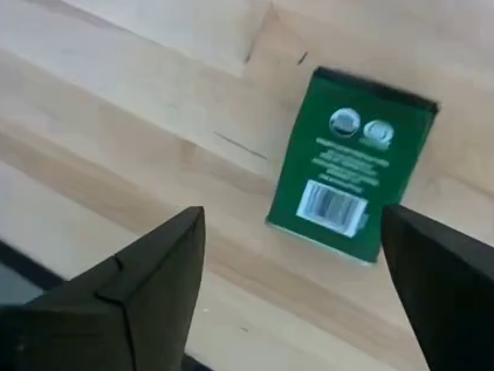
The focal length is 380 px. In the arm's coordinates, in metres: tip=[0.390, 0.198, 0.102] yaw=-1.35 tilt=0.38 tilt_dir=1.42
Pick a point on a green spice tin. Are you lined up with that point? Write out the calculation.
Green spice tin: pixel (352, 166)
Going straight down, the gripper lands at: (344, 169)
Gap right in the image ≈ 0.003 m
Gap up in the image ≈ 0.001 m
Image right, in the arm's axes = (cos(yaw), sin(yaw)) = (cos(-1.35), sin(-1.35)) = (0.219, -0.976)
Image up, in the arm's axes = (-sin(yaw), cos(yaw)) = (0.976, 0.219)
Move = gap right * image right + gap up * image up = 0.003 * (0.219, -0.976) + 0.001 * (0.976, 0.219) = (0.002, -0.003) m
Target = tip + move = (0.390, 0.198) + (0.002, -0.003) = (0.392, 0.195) m
Length of the move = sqrt(0.002^2 + (-0.003)^2) = 0.004 m
Lined up (within 0.02 m)? 0.004 < 0.02, so yes
